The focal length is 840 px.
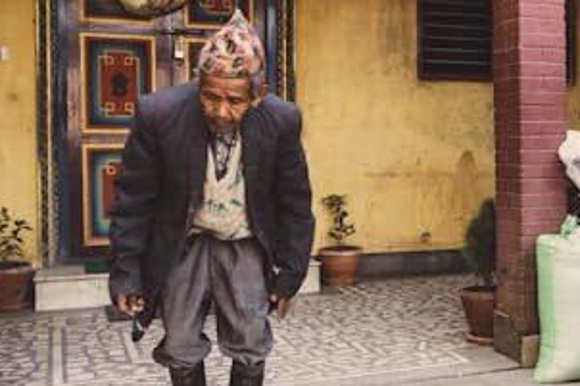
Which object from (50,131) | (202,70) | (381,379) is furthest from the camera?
(50,131)

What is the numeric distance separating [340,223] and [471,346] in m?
3.06

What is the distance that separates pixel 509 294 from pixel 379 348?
3.16ft

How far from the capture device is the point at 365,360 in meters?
5.18

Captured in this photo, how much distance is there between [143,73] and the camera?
797 centimetres

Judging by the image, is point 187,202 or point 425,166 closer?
point 187,202

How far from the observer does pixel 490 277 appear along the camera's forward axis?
5559 millimetres

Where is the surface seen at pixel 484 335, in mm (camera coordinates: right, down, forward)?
(1278, 936, 5376)

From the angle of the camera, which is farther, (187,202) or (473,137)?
(473,137)

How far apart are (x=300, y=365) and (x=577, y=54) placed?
17.9 ft

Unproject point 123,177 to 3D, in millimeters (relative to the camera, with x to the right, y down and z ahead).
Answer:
(-616, -60, 3378)

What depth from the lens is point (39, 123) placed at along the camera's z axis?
7.76m

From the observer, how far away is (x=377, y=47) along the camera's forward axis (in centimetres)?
842

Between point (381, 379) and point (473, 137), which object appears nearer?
point (381, 379)

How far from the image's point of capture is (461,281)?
8.04 m

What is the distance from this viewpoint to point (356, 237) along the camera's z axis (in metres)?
8.37

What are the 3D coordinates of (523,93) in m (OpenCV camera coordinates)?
(1.38, -0.60, 4.82)

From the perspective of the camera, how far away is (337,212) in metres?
8.29

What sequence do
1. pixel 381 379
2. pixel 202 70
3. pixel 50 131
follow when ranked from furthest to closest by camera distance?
pixel 50 131, pixel 381 379, pixel 202 70

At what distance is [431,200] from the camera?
337 inches

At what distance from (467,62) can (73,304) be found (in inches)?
176

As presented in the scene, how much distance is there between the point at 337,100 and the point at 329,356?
141 inches

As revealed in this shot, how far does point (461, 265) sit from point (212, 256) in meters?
5.51
